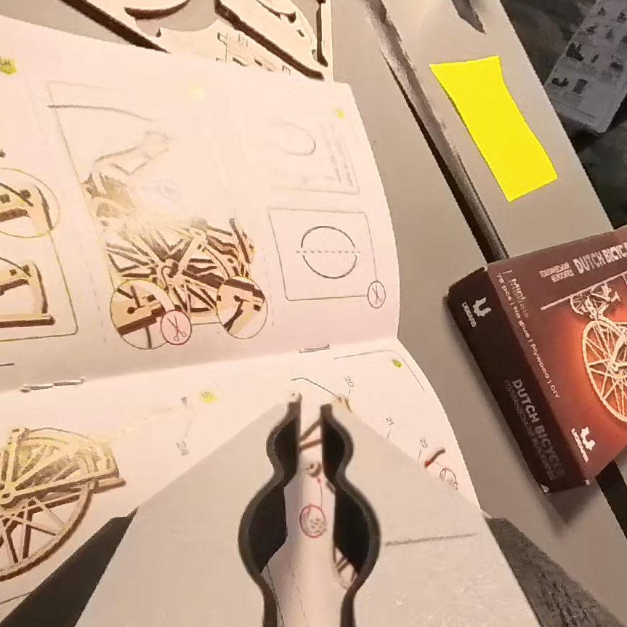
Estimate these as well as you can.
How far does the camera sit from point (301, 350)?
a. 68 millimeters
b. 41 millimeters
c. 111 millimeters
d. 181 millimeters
d
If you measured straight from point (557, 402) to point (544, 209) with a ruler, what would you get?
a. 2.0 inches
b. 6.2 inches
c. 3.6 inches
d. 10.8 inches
b
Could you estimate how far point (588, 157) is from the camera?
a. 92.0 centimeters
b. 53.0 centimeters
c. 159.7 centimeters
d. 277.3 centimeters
d
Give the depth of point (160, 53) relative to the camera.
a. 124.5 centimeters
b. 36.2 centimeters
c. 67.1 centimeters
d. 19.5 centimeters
d
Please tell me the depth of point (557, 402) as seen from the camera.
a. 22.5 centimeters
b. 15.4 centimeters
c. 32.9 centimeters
a
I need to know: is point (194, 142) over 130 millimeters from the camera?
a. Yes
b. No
a
